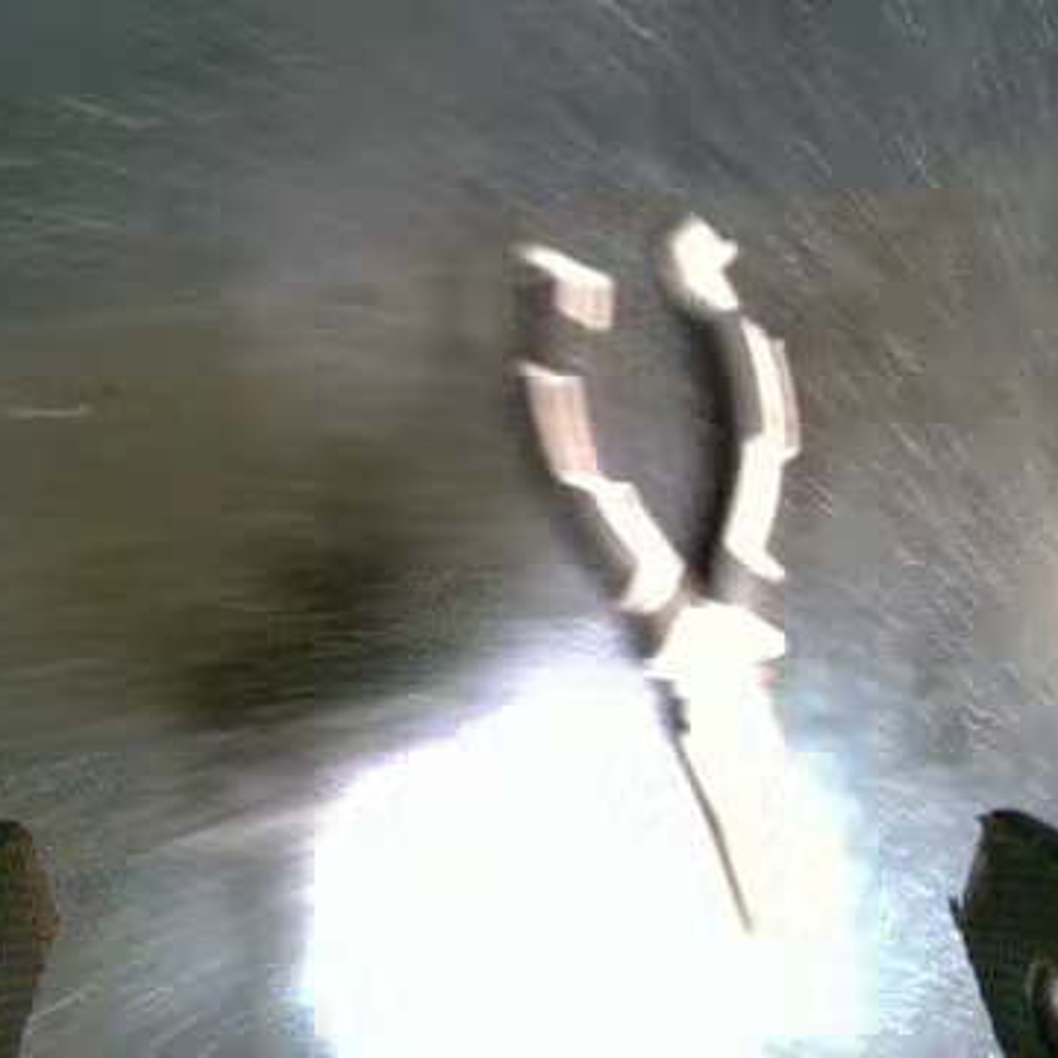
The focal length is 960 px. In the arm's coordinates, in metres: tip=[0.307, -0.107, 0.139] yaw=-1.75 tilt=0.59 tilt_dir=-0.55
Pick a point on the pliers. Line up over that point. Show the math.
Pliers: pixel (677, 574)
Going straight down, the gripper lands at: (389, 730)
Offset right in the image: about 0.069 m
Offset up in the image: about 0.037 m
Image right, in the arm's axes = (cos(yaw), sin(yaw)) = (cos(-1.75), sin(-1.75)) = (-0.178, -0.984)
Image up, in the arm's axes = (-sin(yaw), cos(yaw)) = (0.984, -0.178)
Move = offset right * image right + offset up * image up = 0.069 * (-0.178, -0.984) + 0.037 * (0.984, -0.178) = (0.024, -0.074) m
Target = tip + move = (0.307, -0.107) + (0.024, -0.074) = (0.331, -0.181) m
Length of the move = sqrt(0.024^2 + (-0.074)^2) = 0.078 m
Lined up to begin with (within 0.02 m)? 0.078 >= 0.02, so no
